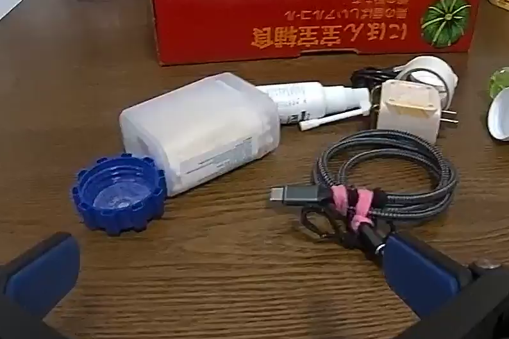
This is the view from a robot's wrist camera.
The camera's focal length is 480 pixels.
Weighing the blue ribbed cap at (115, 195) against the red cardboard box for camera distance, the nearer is the blue ribbed cap.
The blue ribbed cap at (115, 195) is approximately 5cm in width.
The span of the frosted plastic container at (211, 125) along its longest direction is 9cm.
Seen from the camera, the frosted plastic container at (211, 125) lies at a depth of 29cm.
